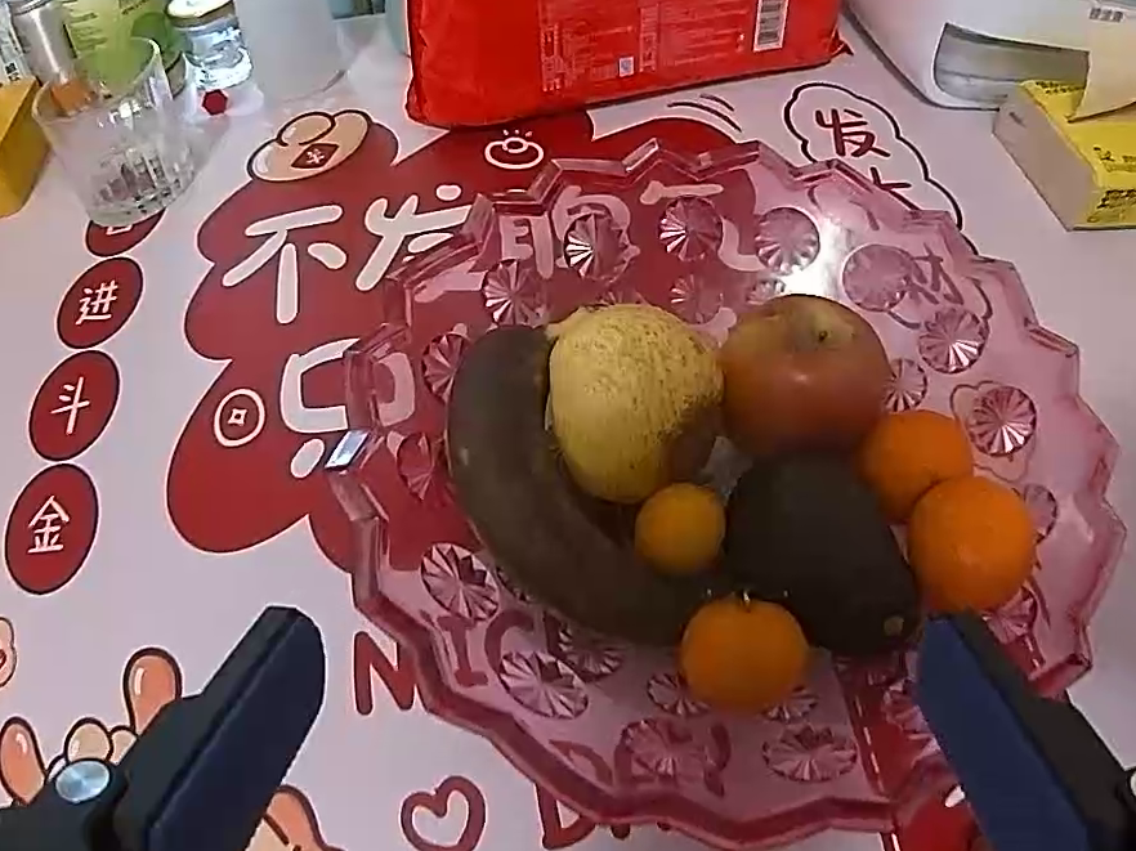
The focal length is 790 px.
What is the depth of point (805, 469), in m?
0.259
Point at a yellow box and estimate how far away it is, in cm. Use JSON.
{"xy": [1134, 166], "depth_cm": 38.5}
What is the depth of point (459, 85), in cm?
40.7
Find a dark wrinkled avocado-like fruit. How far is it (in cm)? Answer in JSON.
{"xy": [812, 543], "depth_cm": 24.5}
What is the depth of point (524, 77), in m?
0.414
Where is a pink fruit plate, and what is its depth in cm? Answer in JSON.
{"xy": [604, 724], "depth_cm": 21.9}
